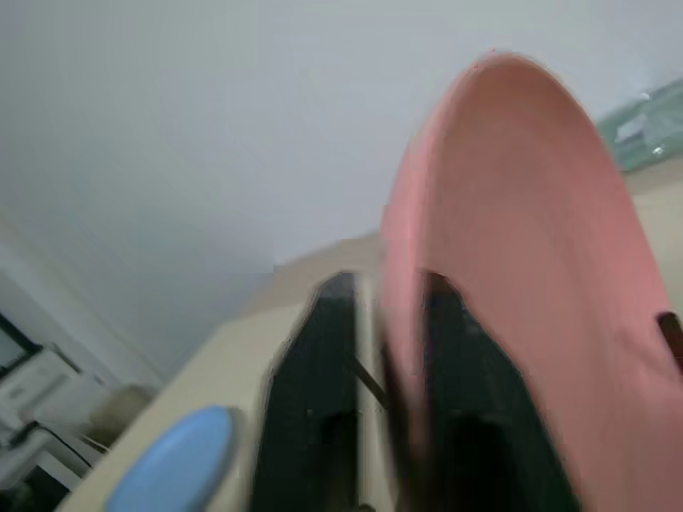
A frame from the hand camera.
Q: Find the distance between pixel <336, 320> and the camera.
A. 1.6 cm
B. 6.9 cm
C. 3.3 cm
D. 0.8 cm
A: B.
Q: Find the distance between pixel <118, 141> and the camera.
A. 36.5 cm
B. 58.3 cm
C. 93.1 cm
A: C.
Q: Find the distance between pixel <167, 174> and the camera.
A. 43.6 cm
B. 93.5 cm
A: B.
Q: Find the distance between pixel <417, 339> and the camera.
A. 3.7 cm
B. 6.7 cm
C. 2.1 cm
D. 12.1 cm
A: B.
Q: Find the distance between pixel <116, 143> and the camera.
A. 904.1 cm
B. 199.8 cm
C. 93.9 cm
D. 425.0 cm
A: C.
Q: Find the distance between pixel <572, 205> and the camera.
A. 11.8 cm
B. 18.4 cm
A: B.
